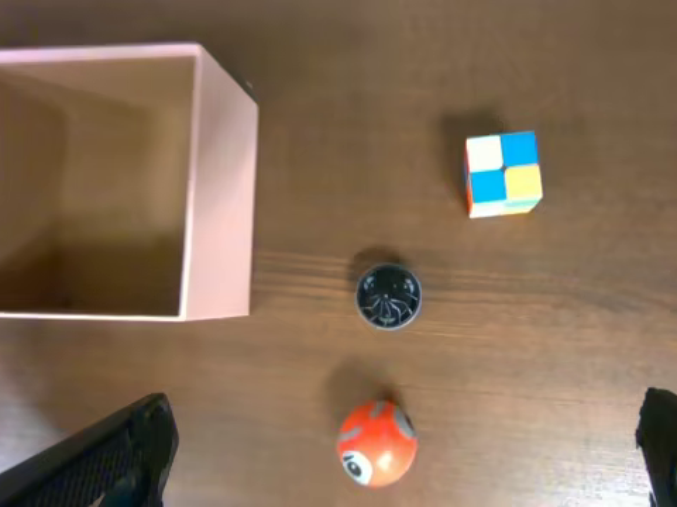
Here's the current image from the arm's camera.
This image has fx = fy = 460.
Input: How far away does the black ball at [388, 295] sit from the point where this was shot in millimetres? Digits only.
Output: 360
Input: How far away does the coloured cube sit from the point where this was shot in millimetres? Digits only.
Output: 332
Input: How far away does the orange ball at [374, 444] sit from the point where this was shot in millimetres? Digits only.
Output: 316
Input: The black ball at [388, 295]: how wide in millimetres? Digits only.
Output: 51
